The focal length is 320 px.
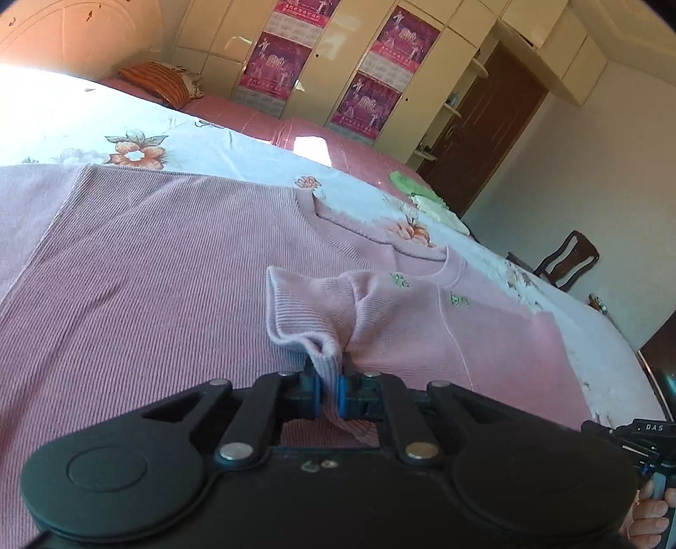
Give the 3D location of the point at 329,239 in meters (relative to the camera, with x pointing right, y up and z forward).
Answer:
(-0.002, 0.038, 0.248)

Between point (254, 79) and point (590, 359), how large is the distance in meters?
2.42

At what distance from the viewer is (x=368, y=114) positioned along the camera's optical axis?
2.17 m

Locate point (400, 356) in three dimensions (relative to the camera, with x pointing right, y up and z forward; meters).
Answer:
(0.038, -0.038, 0.171)

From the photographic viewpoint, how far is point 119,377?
101mm

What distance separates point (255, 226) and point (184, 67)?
236.1cm

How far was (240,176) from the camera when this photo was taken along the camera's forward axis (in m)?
0.26

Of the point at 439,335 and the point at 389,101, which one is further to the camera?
the point at 389,101

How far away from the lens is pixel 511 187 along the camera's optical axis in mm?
2880

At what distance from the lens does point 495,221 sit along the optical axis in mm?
3040

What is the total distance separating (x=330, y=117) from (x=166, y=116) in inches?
85.75

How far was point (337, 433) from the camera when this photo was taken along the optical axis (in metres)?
0.13

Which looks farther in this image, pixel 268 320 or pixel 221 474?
pixel 268 320

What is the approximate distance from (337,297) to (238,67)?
2.36 m

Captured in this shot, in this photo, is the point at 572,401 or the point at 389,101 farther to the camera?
the point at 389,101

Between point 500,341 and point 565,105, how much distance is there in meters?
3.57

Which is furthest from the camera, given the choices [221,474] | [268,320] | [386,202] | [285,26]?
[285,26]

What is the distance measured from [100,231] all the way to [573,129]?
352.4cm

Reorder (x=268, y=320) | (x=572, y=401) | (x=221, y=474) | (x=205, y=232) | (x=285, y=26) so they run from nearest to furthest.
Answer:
1. (x=221, y=474)
2. (x=268, y=320)
3. (x=205, y=232)
4. (x=572, y=401)
5. (x=285, y=26)

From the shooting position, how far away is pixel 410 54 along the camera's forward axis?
6.002 feet

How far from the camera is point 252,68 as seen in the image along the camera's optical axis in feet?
5.94

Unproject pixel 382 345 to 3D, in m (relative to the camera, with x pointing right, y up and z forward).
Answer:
(0.028, -0.032, 0.170)

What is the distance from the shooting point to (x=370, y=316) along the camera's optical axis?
0.17m
